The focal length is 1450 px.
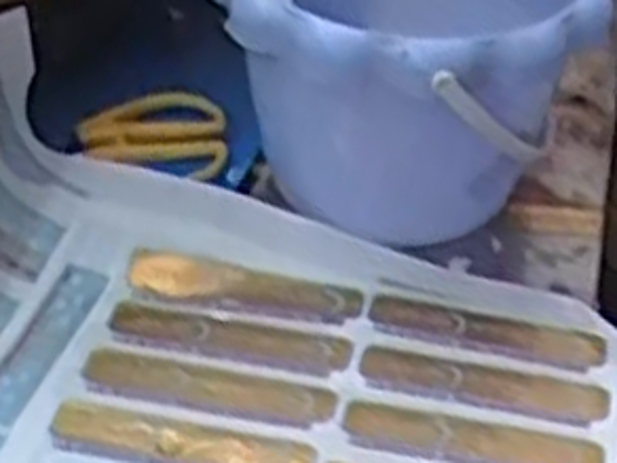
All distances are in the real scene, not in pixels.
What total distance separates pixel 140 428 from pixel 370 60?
0.152 m

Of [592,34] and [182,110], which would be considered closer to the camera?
[592,34]

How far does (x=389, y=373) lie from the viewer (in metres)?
0.539

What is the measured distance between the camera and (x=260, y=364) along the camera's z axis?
0.538 m

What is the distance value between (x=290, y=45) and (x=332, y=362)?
11.9 cm

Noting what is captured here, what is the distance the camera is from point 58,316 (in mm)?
554

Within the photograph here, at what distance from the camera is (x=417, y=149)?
1.792ft

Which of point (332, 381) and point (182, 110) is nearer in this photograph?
point (332, 381)

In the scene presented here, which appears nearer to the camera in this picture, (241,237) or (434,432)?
(434,432)

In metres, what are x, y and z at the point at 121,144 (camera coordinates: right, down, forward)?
(-0.079, -0.037, 0.621)

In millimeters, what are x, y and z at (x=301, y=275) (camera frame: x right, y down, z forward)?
(-3, 18, 578)

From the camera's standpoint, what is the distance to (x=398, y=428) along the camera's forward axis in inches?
20.32

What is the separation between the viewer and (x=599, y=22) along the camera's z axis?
540mm

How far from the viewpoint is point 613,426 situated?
0.525 meters

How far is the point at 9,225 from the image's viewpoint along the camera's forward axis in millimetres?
570

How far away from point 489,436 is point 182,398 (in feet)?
0.365

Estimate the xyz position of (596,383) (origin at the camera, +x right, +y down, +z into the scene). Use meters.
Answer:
(0.109, 0.057, 0.541)

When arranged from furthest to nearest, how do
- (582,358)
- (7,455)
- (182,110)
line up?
(182,110), (582,358), (7,455)

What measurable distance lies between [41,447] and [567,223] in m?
0.246

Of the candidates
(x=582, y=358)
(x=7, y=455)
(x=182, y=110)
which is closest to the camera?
(x=7, y=455)

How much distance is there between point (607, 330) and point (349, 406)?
11.1cm

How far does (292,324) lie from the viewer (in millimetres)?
562

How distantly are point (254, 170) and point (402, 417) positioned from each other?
15.9 centimetres
